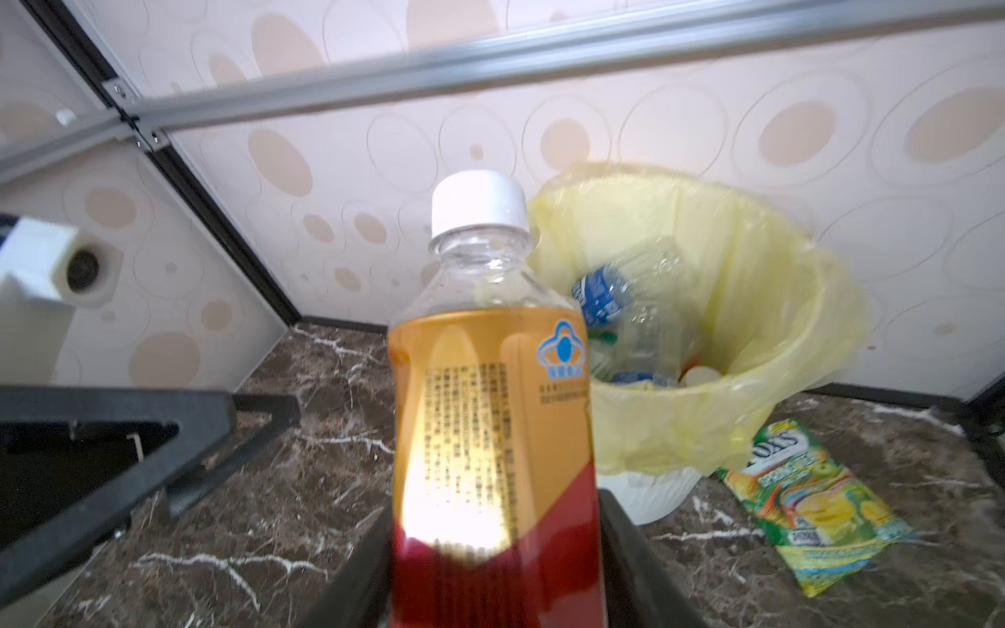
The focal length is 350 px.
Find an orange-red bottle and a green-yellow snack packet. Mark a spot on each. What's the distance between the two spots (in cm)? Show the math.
Orange-red bottle: at (490, 413), depth ~ 7.1 cm
Green-yellow snack packet: at (816, 500), depth ~ 37.9 cm
Difference across the image ~ 38.3 cm
Depth difference = 37.9 - 7.1 = 30.8 cm
Distance = sqrt(difference across the image**2 + depth difference**2) = sqrt(38.3**2 + 30.8**2) = 49.1 cm
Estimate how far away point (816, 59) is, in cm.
29.9
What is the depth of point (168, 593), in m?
0.46
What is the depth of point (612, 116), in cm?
37.6
